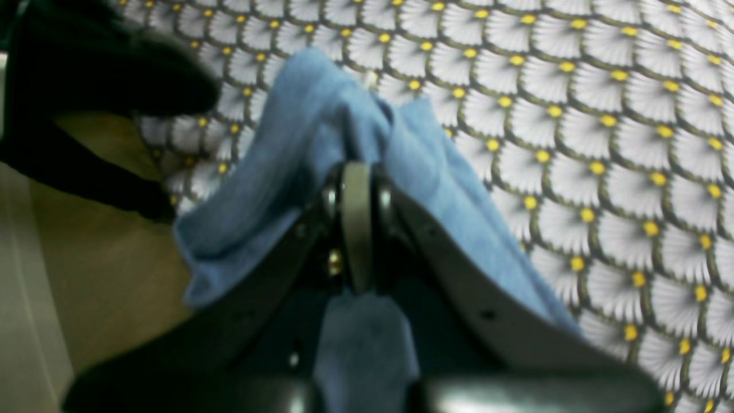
lens-to-spot at x=674, y=83 distance:
166 mm
camera depth of the spot at x=358, y=226:
95 mm
the spot at x=434, y=275 observed depth:
68 mm
the spot at x=17, y=380 depth (from camera):
1023 mm
distance from the spot at x=47, y=296 to the spot at x=434, y=275:
1609 mm
range to the spot at x=586, y=261:
160 mm
